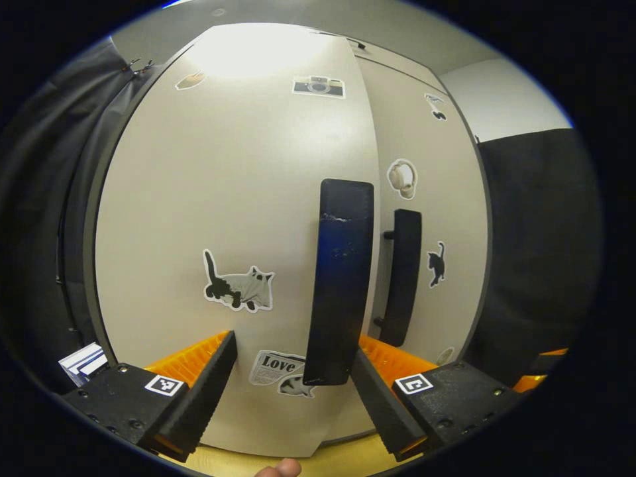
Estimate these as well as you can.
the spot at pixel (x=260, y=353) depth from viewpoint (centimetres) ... 14
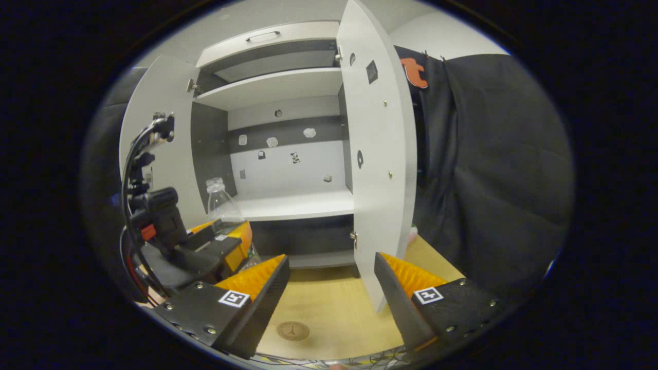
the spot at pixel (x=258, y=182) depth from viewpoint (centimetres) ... 66
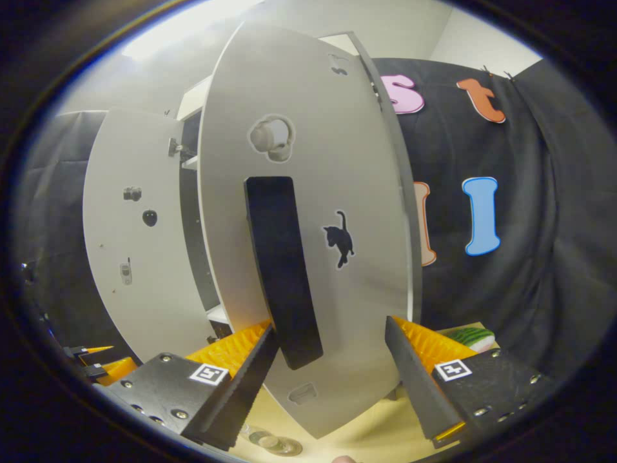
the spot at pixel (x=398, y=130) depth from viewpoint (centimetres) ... 24
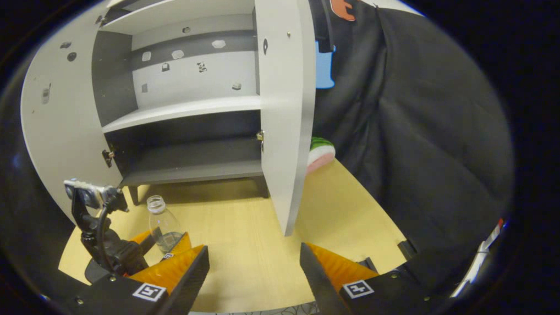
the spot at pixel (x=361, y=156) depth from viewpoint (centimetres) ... 105
